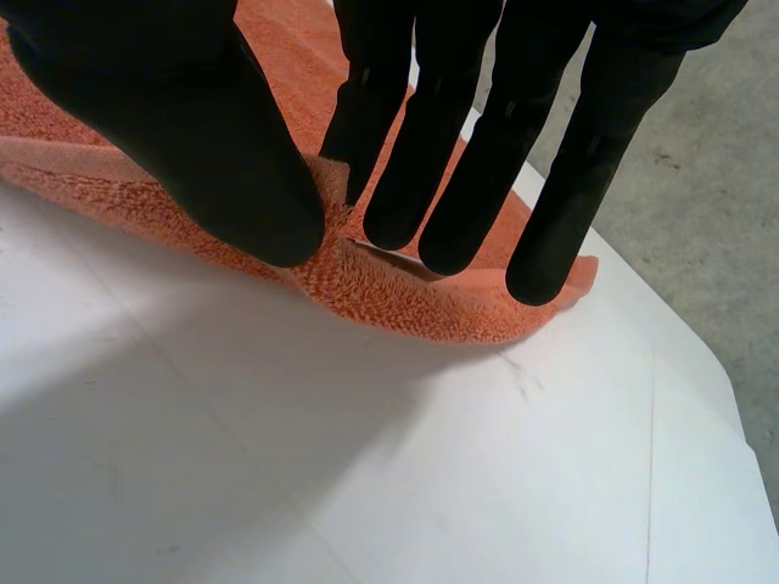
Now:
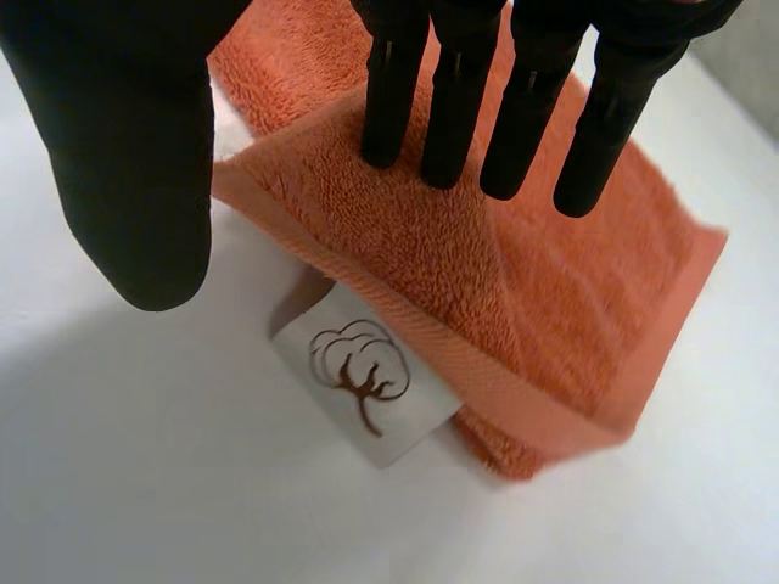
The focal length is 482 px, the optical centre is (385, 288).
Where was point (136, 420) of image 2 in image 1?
out of view
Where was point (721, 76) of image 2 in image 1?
[542, 167]
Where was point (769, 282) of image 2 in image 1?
[599, 367]
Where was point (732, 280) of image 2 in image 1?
[563, 370]
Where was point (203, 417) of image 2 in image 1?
out of view
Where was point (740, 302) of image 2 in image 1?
[572, 393]
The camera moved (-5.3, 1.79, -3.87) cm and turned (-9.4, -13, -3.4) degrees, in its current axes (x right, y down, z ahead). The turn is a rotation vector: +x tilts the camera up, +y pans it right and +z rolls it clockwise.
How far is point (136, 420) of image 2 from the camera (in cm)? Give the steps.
Match in image 1: out of view, so can't triangulate
Depth ≈ 16.9 cm
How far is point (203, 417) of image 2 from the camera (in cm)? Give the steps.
Match in image 1: out of view, so can't triangulate
Depth ≈ 17.7 cm
